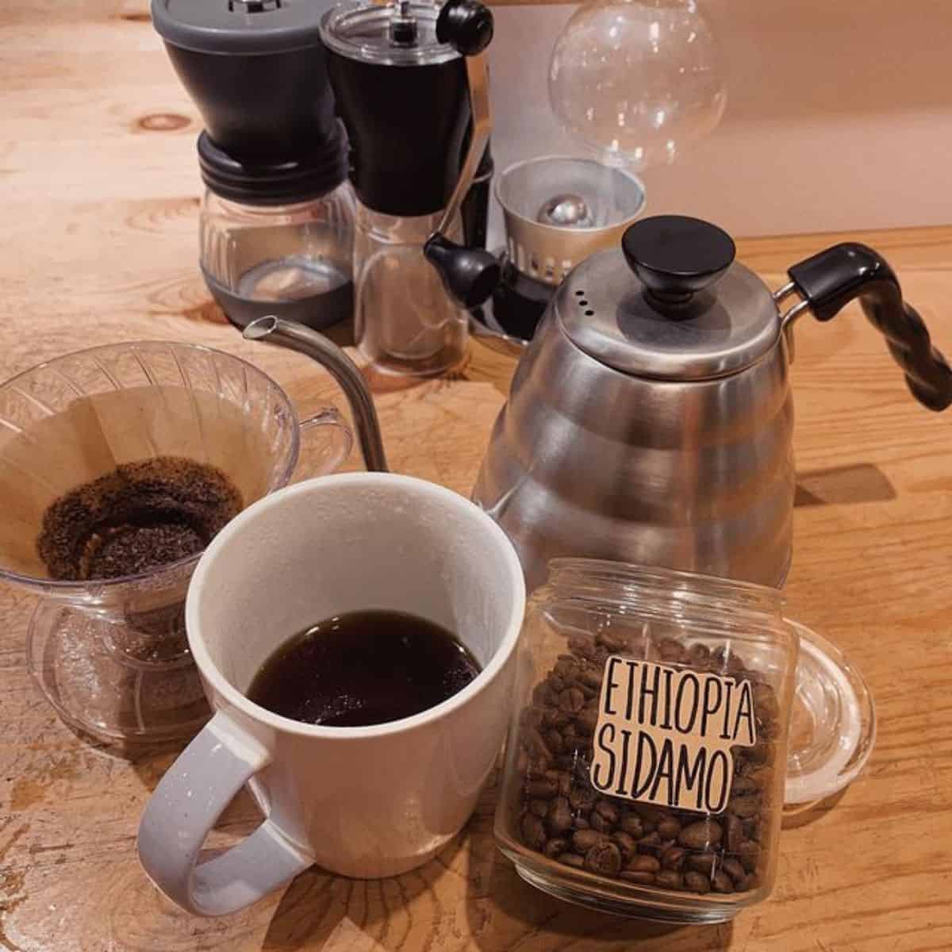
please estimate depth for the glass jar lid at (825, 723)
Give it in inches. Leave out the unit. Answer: 21.2
